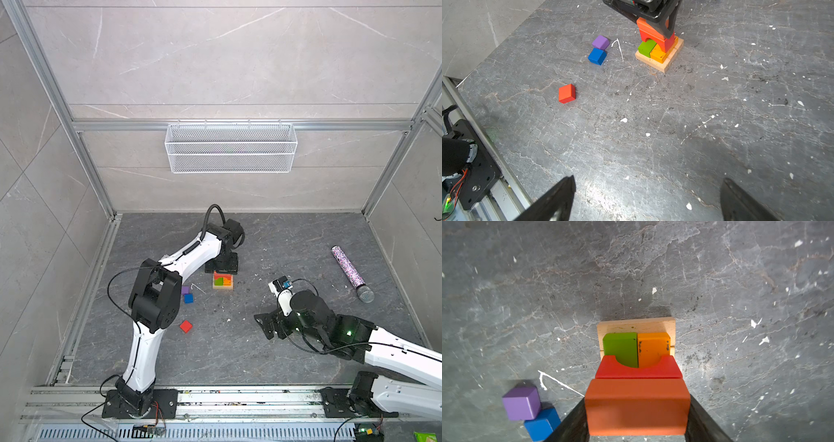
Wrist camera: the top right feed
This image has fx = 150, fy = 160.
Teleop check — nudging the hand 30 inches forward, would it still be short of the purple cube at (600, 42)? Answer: nope
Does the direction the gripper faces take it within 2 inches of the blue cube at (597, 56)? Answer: nope
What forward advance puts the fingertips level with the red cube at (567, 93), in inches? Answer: 8.7 inches in the pointing direction.
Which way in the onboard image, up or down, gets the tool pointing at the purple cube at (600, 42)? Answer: Shift up.
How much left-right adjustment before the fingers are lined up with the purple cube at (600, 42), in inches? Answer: 4.0 inches to the left, more or less.
